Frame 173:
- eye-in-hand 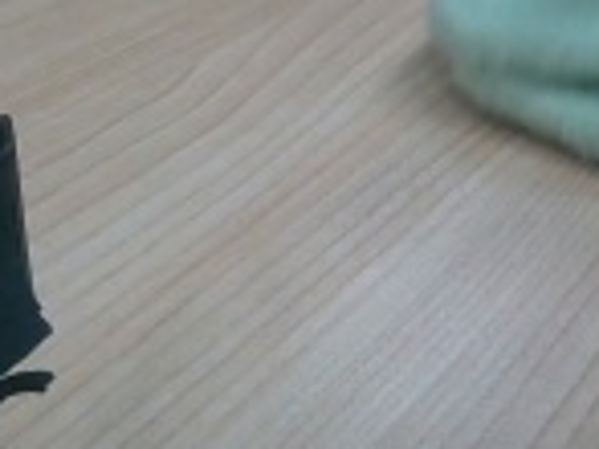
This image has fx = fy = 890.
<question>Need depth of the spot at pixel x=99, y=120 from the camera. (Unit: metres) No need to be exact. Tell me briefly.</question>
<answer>Depth: 0.21 m.</answer>
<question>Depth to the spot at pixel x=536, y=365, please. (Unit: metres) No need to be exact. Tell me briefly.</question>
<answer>Close to 0.15 m.</answer>
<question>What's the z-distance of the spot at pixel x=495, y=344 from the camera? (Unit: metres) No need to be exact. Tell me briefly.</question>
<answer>About 0.15 m from the camera.</answer>
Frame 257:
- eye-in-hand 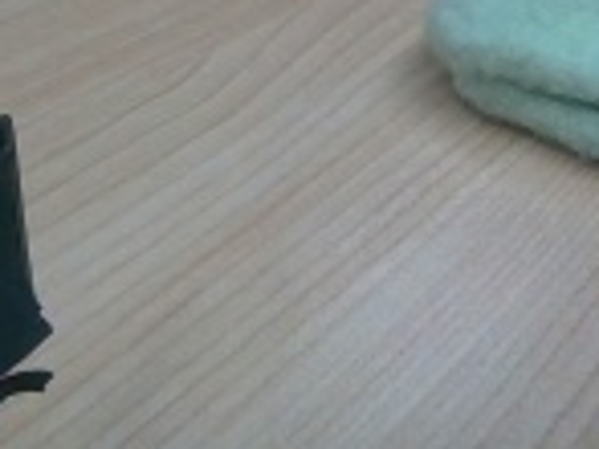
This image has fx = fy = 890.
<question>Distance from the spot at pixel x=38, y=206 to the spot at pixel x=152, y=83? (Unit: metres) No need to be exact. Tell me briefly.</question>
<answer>Approximately 0.04 m.</answer>
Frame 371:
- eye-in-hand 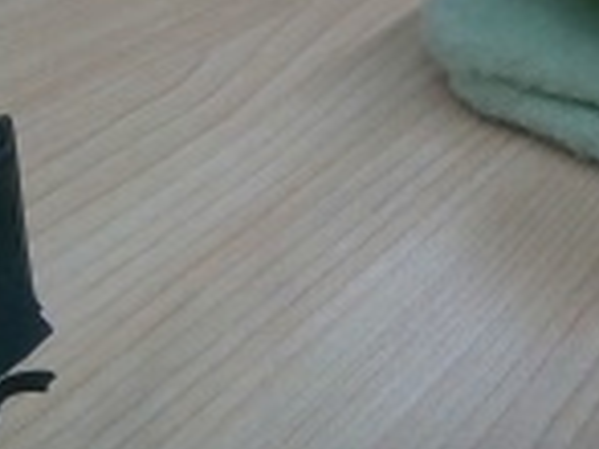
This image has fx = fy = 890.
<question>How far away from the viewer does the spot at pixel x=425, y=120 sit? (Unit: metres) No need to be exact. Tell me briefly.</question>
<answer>Its depth is about 0.19 m.</answer>
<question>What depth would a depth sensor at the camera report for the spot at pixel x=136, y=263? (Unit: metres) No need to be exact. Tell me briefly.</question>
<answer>0.17 m, roughly.</answer>
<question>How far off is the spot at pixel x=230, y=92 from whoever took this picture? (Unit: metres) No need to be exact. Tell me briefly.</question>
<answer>I'd estimate 0.21 m.</answer>
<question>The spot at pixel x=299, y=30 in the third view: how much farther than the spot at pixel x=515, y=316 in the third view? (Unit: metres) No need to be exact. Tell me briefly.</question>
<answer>It's 0.07 m farther away.</answer>
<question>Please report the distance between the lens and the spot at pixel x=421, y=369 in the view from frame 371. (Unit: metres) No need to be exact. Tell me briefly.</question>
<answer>It's 0.15 m away.</answer>
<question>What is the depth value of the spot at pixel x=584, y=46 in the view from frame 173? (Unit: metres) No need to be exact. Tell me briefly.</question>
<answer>The spot at pixel x=584, y=46 in the view from frame 173 sits about 0.17 m away.</answer>
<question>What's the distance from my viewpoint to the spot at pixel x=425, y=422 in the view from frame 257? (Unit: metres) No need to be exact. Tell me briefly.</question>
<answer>The camera is 0.14 m from the spot at pixel x=425, y=422 in the view from frame 257.</answer>
